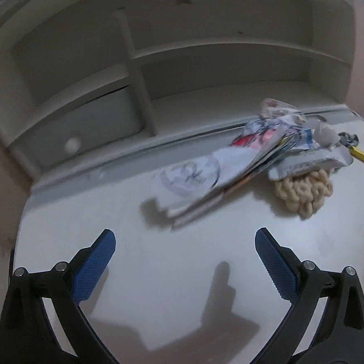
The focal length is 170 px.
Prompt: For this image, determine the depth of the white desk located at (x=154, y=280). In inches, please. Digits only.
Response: 5.0

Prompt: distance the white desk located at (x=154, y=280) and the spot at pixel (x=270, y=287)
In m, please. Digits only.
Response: 0.096

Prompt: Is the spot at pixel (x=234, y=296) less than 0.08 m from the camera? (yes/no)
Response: No.

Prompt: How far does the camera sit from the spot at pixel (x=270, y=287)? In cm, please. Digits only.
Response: 10.5

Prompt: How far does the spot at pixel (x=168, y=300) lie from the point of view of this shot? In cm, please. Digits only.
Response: 11.4

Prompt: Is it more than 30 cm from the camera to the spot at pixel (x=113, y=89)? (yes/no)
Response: No.

